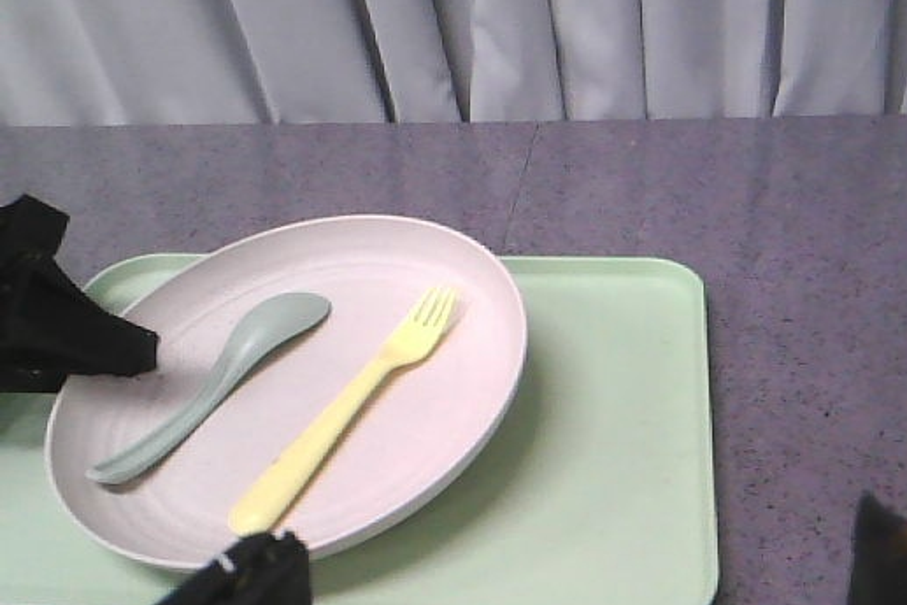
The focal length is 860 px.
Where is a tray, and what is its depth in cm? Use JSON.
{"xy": [574, 537], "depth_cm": 37.2}
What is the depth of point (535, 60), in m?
0.720
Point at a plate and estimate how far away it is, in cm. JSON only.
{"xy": [439, 411], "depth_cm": 43.7}
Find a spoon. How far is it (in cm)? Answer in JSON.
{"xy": [286, 314], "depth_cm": 49.7}
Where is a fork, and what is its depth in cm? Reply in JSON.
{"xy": [414, 337], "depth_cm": 48.4}
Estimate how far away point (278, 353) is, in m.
0.482
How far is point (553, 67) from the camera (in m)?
0.726
